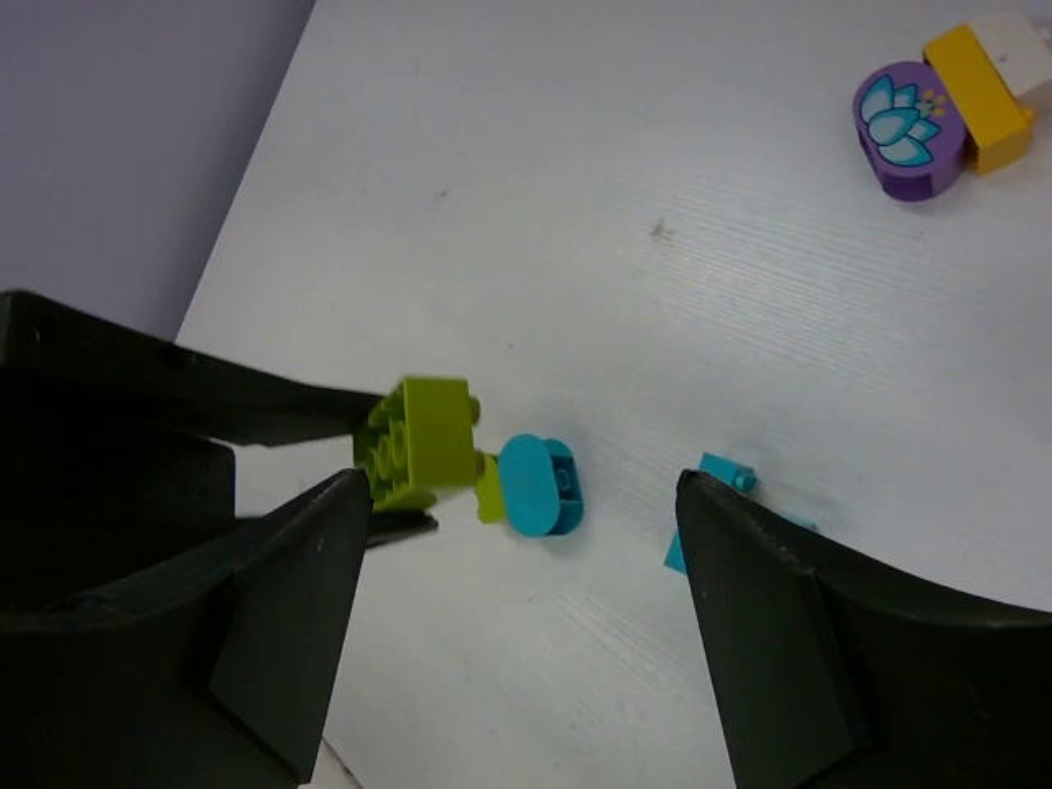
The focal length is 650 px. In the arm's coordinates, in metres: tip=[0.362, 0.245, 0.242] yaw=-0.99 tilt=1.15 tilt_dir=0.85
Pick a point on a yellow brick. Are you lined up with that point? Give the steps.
Yellow brick: pixel (998, 124)
Spot straight below the gripper: (760, 512)
Offset right in the picture ≈ 0.126 m
Offset up in the picture ≈ 0.167 m
Picture right, in the arm's axes = (cos(yaw), sin(yaw)) = (cos(-0.99), sin(-0.99)) = (0.549, -0.836)
Picture up, in the arm's axes = (-sin(yaw), cos(yaw)) = (0.836, 0.549)
Move = offset right × picture right + offset up × picture up = 0.126 × (0.549, -0.836) + 0.167 × (0.836, 0.549) = (0.209, -0.014) m
Target = tip + move = (0.362, 0.245) + (0.209, -0.014) = (0.571, 0.231) m
Length of the move = √(0.209² + (-0.014)²) = 0.209 m
Lined up (within 0.02 m)? 0.209 ≥ 0.02, so no
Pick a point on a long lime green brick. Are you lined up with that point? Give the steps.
Long lime green brick: pixel (415, 447)
Spot straight below the gripper: (760, 512)
Offset right in the picture ≈ -0.037 m
Offset up in the picture ≈ 0.011 m
Picture right, in the arm's axes = (cos(yaw), sin(yaw)) = (cos(-0.99), sin(-0.99)) = (0.549, -0.836)
Picture up, in the arm's axes = (-sin(yaw), cos(yaw)) = (0.836, 0.549)
Move = offset right × picture right + offset up × picture up = -0.037 × (0.549, -0.836) + 0.011 × (0.836, 0.549) = (-0.011, 0.037) m
Target = tip + move = (0.362, 0.245) + (-0.011, 0.037) = (0.351, 0.282) m
Length of the move = √((-0.011)² + 0.037²) = 0.039 m
Lined up (within 0.02 m)? 0.039 ≥ 0.02, so no
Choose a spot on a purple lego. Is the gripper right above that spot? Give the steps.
Purple lego: pixel (908, 119)
Spot straight below the gripper: (760, 512)
Offset right in the picture ≈ 0.094 m
Offset up in the picture ≈ 0.183 m
Picture right, in the arm's axes = (cos(yaw), sin(yaw)) = (cos(-0.99), sin(-0.99)) = (0.549, -0.836)
Picture up, in the arm's axes = (-sin(yaw), cos(yaw)) = (0.836, 0.549)
Move = offset right × picture right + offset up × picture up = 0.094 × (0.549, -0.836) + 0.183 × (0.836, 0.549) = (0.205, 0.022) m
Target = tip + move = (0.362, 0.245) + (0.205, 0.022) = (0.567, 0.267) m
Length of the move = √(0.205² + 0.022²) = 0.206 m
Lined up (within 0.02 m)? 0.206 ≥ 0.02, so no
